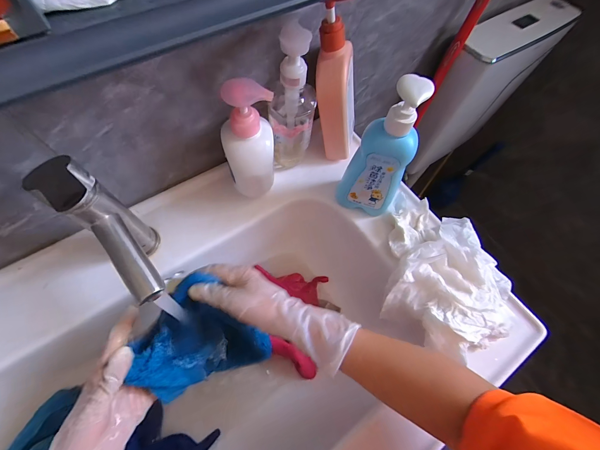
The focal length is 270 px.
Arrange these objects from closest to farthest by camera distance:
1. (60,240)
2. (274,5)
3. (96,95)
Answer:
(274,5), (96,95), (60,240)

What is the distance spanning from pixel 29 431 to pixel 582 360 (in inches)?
70.15

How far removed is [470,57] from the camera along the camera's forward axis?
0.554 metres

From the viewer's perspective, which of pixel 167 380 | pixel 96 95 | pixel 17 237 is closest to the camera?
pixel 96 95

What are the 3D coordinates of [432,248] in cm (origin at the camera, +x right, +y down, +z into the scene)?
(18.3, 3.3, 37.2)

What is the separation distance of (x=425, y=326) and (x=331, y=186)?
0.238m

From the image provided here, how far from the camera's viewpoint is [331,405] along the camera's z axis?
1.378 feet

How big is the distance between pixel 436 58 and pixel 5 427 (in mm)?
911

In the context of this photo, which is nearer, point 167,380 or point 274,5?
point 274,5

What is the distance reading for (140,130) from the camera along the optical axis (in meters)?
0.324

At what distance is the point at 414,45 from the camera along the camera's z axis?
523mm

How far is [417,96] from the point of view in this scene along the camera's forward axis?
25.3cm

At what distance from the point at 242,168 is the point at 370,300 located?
287mm

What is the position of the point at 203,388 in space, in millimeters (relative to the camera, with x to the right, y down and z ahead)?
(-154, 261, 430)

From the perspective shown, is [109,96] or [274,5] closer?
[274,5]

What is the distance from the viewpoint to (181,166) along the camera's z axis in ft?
1.326

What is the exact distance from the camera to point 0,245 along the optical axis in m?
0.332

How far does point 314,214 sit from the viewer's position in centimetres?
46.0

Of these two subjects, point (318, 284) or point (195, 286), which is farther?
point (318, 284)

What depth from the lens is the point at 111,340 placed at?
312 mm

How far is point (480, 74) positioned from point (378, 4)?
0.320 metres

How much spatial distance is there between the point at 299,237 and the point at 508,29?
0.643 metres

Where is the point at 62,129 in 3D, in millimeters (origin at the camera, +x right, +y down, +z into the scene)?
(-239, -96, 271)
